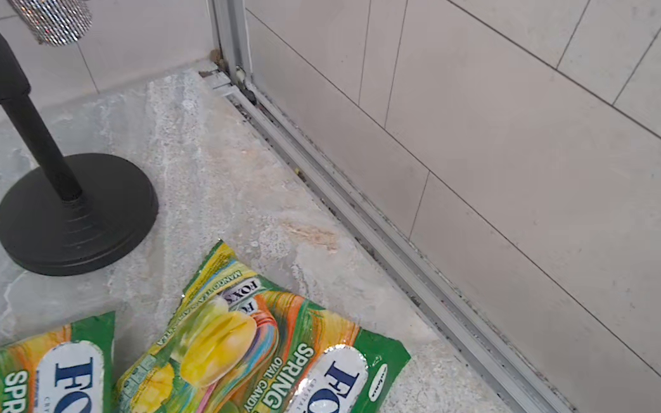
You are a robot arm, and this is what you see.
Q1. Range to point (296, 325)?
A. 28.7 centimeters
B. 16.8 centimeters
C. 5.8 centimeters
D. 9.8 centimeters
A1. A. 28.7 centimeters

Q2. Point (49, 365) and point (326, 261): which of them is farther from the lens?
A. point (326, 261)
B. point (49, 365)
A2. A. point (326, 261)

Q3. Estimate depth: point (611, 258).
A. 23.7 centimeters
B. 38.6 centimeters
C. 102.3 centimeters
D. 62.8 centimeters
A3. A. 23.7 centimeters

